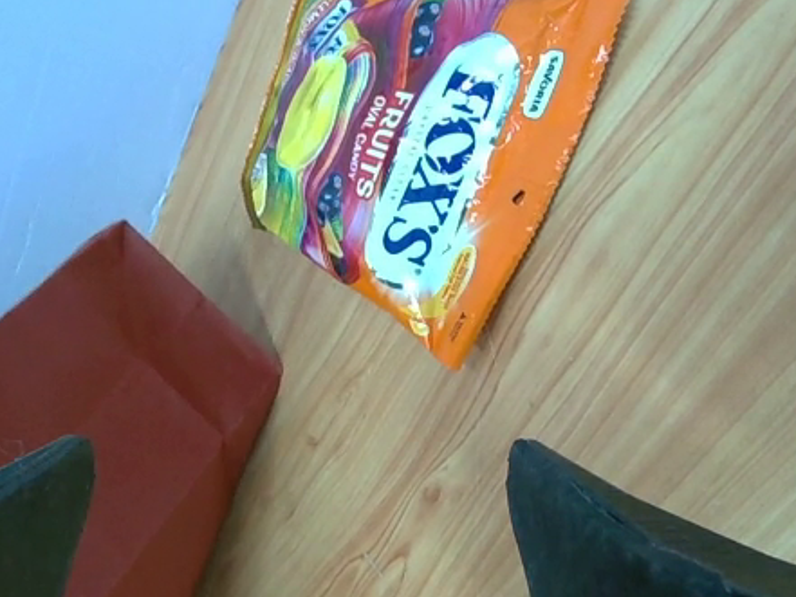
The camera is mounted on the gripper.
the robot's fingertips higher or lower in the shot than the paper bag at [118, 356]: lower
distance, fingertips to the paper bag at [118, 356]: 20.4 centimeters
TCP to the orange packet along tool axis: 16.4 centimeters
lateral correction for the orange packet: right 4.3 centimeters
